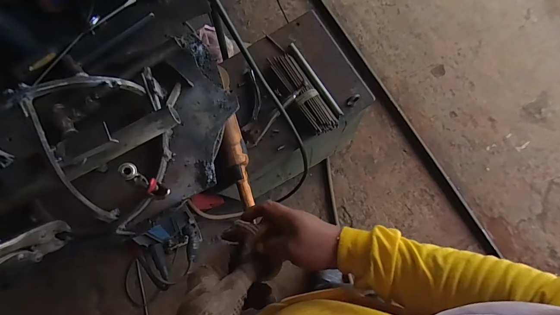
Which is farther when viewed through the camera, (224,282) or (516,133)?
(516,133)

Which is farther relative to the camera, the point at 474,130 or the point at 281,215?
the point at 474,130

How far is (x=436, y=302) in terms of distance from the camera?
314 millimetres

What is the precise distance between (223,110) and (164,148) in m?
0.106

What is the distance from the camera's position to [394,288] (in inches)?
13.31

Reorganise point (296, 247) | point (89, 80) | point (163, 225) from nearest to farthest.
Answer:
1. point (296, 247)
2. point (89, 80)
3. point (163, 225)

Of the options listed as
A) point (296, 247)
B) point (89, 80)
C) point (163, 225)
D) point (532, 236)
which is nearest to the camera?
point (296, 247)

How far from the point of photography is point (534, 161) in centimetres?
130.5

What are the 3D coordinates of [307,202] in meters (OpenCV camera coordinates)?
(0.110, 0.179, 1.265)

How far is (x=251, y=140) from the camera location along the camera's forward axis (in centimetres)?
81.0

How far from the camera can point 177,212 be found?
34.74 inches

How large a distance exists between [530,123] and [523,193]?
1.037 ft

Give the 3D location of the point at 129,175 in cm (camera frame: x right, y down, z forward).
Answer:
(-13.7, 1.7, 28.6)

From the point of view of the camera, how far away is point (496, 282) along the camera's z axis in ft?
0.960

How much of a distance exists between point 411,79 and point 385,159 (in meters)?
0.382

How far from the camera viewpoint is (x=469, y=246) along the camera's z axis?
1.173 meters

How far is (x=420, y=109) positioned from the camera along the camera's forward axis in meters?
1.324

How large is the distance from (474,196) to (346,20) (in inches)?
36.75

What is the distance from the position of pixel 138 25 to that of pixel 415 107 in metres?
1.106

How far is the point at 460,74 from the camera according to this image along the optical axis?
1382mm

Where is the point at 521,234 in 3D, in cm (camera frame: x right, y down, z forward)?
(92.1, 29.3, 120.0)

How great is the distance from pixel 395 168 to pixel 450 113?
1.120 feet
